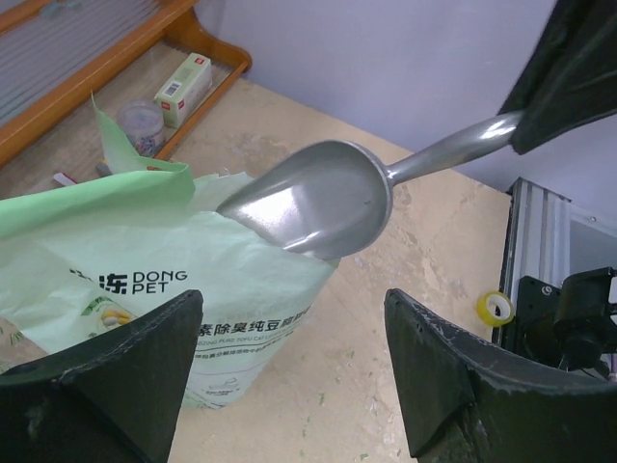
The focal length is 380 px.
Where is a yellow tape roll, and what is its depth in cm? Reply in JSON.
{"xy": [494, 308], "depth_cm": 51.9}
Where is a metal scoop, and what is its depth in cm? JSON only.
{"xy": [322, 204], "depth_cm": 27.1}
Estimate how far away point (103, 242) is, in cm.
20.2
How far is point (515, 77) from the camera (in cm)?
53.0
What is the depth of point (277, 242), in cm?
27.1
